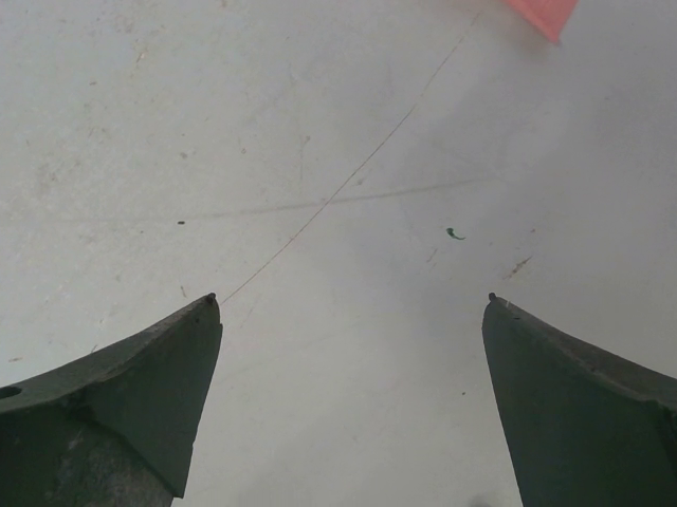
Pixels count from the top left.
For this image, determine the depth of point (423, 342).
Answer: Around 273 millimeters.
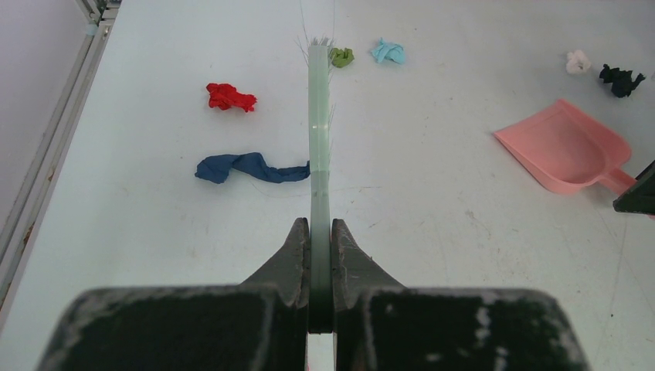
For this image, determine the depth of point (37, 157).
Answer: Around 444 millimeters.
